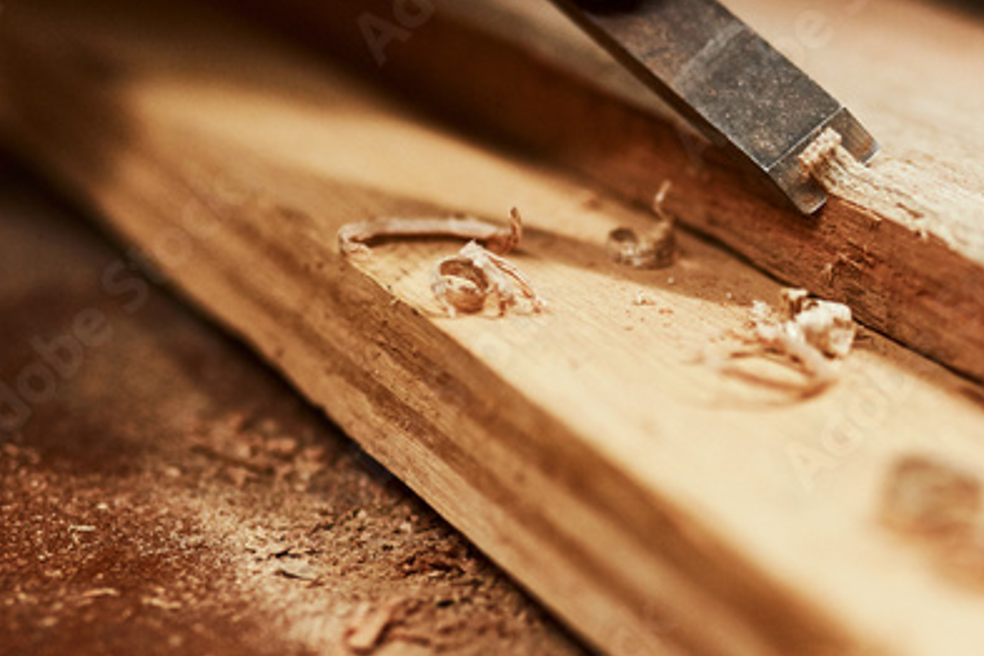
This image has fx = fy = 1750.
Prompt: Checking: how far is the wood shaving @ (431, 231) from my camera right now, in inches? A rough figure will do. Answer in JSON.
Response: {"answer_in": 11}

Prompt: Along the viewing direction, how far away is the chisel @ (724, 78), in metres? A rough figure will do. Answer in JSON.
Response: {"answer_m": 0.27}

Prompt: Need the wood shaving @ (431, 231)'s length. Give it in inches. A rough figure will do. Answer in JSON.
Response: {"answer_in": 1}

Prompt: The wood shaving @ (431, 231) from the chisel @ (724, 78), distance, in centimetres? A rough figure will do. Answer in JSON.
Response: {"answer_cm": 5}

